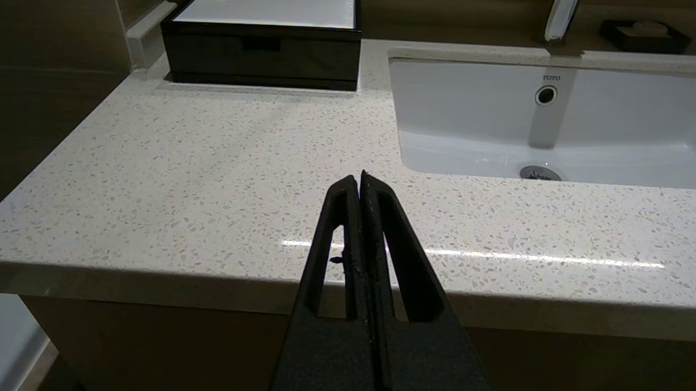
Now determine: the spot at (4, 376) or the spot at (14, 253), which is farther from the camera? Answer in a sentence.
It would be the spot at (4, 376).
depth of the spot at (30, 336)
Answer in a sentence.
I'd say 45.8cm.
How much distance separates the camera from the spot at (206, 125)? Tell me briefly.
Somewhere near 40.9cm.
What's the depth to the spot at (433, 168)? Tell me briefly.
62.6cm from the camera.
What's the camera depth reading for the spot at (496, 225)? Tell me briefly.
Approximately 32.4cm.
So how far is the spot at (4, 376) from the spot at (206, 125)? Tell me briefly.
Somewhere around 34.8cm.
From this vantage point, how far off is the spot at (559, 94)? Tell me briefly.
Roughly 63.4cm.
